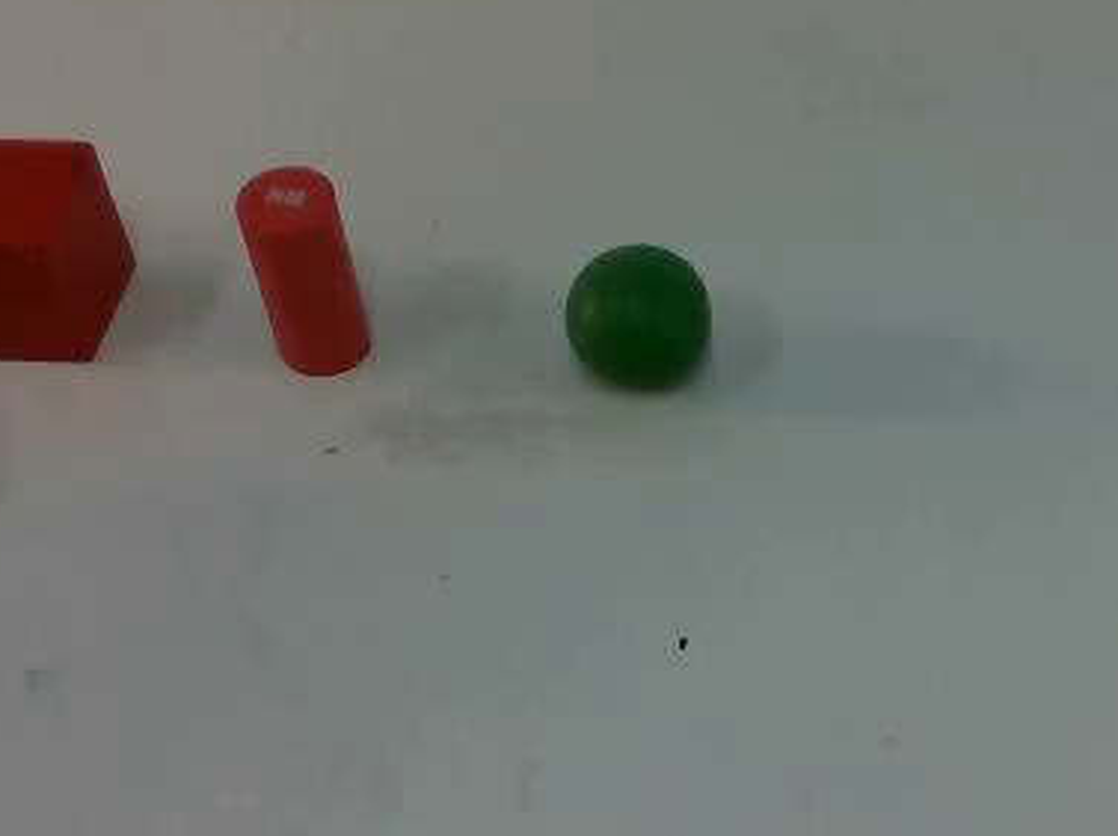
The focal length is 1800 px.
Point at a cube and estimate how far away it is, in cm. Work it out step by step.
Position in the image: (7, 244)
Opposite edges: (10, 140), (10, 357)
Size in the image = 357 - 140 = 217 px
Physical size ≈ 6.6 cm
Distance = focal length · physical size / size in the image = 1800 · 6.6 / 217 = 54.7 cm
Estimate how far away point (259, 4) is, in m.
0.696
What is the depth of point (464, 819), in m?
0.456
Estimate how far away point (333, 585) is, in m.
0.507
